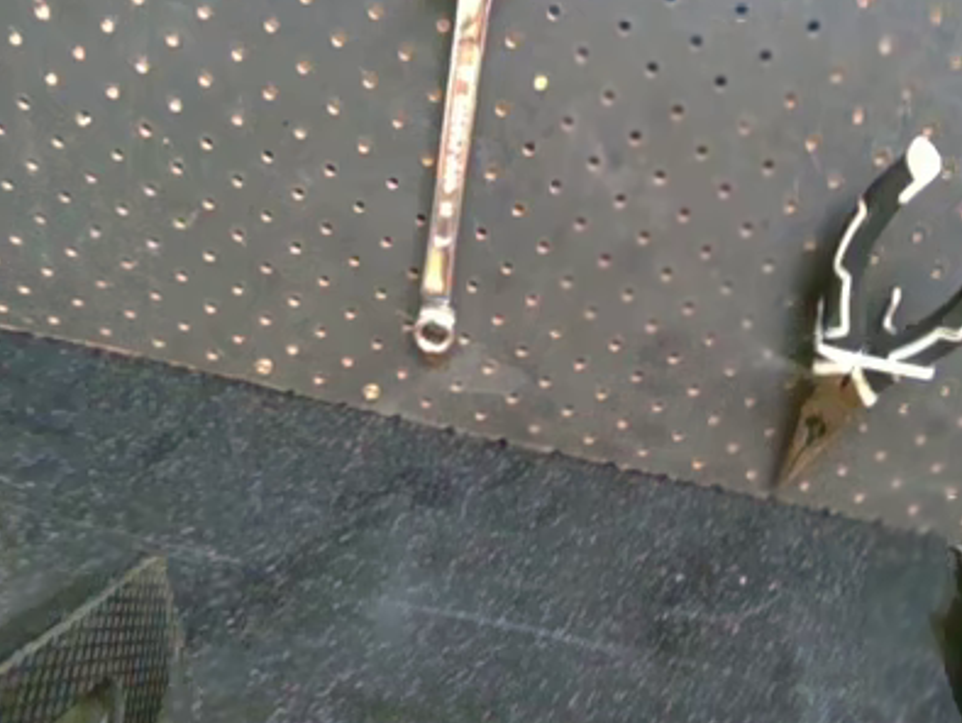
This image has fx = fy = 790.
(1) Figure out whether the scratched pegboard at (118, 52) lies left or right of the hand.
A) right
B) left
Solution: B
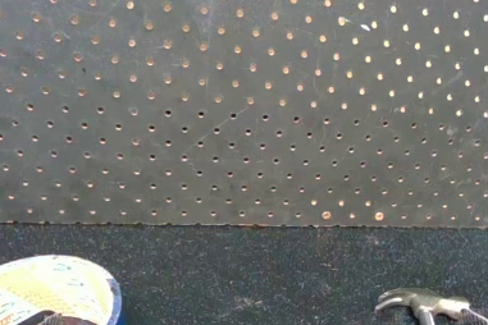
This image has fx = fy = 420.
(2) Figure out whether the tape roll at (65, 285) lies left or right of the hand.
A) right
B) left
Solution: B
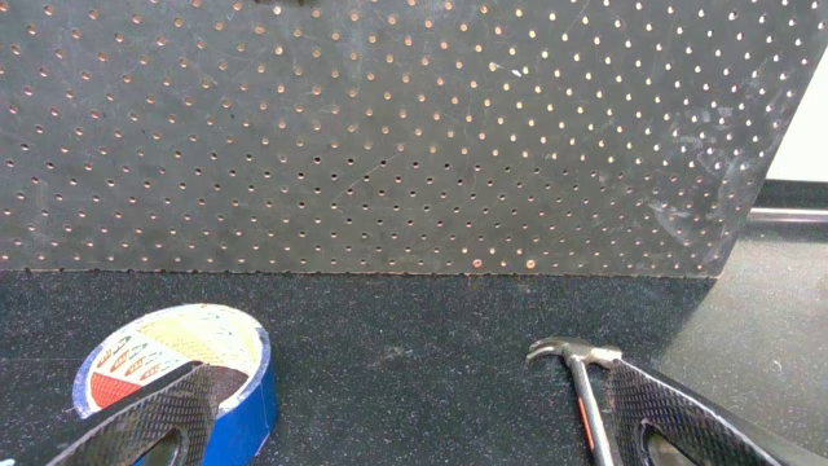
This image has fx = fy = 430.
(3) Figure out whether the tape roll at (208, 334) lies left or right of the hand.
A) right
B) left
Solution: B
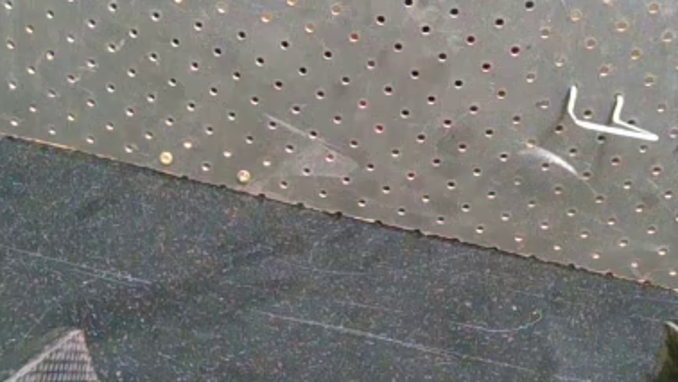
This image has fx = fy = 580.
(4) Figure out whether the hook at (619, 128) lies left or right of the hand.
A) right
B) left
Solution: A
